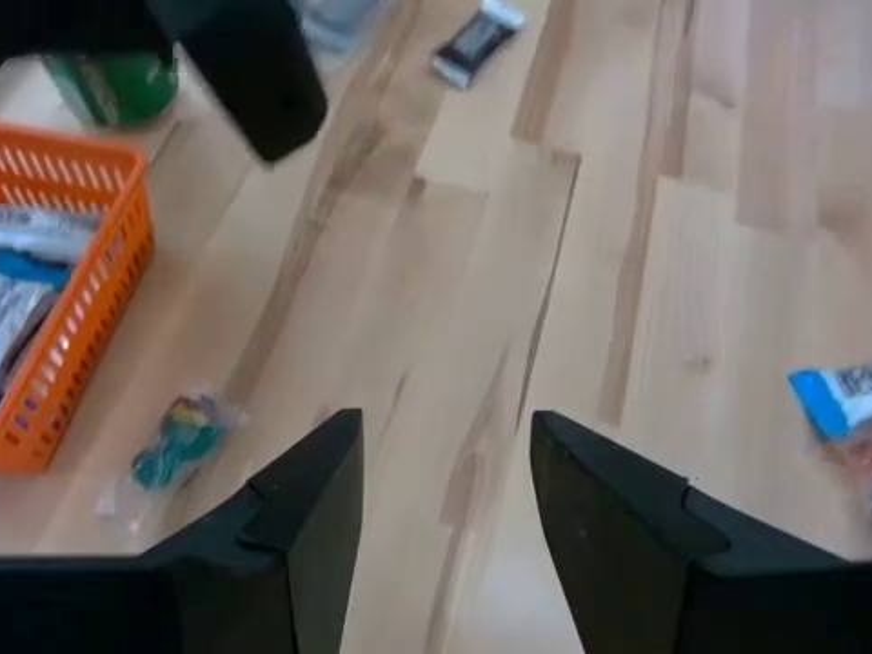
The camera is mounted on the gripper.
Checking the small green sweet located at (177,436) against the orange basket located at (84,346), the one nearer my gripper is the small green sweet.
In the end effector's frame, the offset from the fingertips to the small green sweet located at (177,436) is 103 mm to the left, 70 mm down and 120 mm forward.
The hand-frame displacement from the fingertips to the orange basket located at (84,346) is 146 mm to the left, 37 mm down and 139 mm forward.
